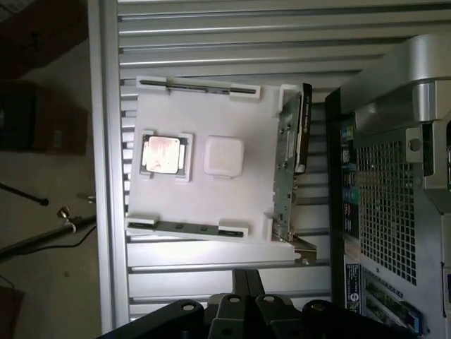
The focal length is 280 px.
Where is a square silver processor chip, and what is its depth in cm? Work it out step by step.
Position in the image: (160, 150)
Endpoints: (143, 153), (179, 156)
Size in pixels = √((179 - 143)² + (156 - 153)²) = 36 px
Physical size ≈ 4.4 cm
Distance = focal length × physical size / size in pixels = 280 × 4.4 / 36 = 34.2 cm
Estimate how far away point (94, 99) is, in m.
0.35
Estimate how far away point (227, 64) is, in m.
0.35
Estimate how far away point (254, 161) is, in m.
0.34
